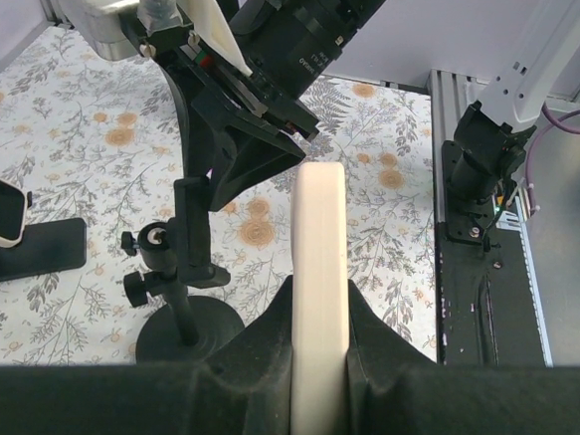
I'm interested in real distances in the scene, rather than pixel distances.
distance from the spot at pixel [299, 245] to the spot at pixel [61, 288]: 48.2 centimeters
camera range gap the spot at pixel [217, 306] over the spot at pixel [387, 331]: 38.8 centimeters
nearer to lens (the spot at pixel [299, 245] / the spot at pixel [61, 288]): the spot at pixel [299, 245]
